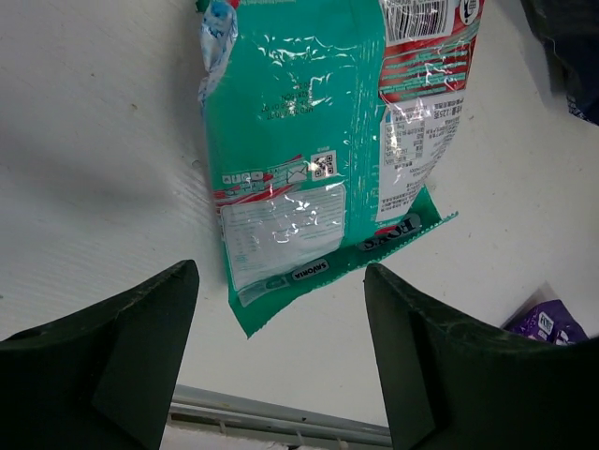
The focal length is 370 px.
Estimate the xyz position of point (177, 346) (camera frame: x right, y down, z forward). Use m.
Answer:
(-0.040, 0.041, 0.127)

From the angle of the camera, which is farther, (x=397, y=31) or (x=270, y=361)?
(x=270, y=361)

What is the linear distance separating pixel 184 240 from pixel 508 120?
20.1 cm

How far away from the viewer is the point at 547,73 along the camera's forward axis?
210mm

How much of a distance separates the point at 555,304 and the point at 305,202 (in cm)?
31.9

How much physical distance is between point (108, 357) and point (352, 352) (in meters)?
0.243

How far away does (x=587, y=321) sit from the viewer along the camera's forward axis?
448mm

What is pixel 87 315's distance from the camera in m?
0.090

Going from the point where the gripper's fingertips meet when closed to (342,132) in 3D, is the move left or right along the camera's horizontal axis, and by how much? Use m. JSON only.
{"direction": "right", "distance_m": 0.026}

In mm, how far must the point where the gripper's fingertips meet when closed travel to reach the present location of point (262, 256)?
31

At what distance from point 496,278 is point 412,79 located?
0.228 metres

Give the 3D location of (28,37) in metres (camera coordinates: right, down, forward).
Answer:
(-0.088, -0.064, 0.121)

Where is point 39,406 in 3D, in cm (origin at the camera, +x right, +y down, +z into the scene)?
(-4.2, 3.0, 6.1)

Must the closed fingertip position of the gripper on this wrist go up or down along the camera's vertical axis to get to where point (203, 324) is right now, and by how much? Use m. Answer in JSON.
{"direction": "down", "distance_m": 0.041}

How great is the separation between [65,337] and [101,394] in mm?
15

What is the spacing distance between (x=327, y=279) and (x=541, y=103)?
0.171 m

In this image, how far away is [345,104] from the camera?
0.148 metres

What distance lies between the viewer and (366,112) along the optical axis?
0.154 metres

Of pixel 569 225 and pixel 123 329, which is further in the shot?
pixel 569 225

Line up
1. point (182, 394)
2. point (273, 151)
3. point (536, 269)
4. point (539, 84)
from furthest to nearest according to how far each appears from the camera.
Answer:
point (536, 269)
point (182, 394)
point (539, 84)
point (273, 151)

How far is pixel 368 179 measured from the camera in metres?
0.173

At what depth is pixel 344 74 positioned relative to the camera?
0.141 meters

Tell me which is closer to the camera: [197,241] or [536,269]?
[197,241]

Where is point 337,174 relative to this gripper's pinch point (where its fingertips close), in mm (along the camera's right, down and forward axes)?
(25, -41, 15)

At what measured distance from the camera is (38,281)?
0.169 metres

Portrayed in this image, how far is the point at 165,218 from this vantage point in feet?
0.572

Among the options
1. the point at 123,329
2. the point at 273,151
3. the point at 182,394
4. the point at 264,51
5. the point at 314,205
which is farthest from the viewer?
the point at 182,394
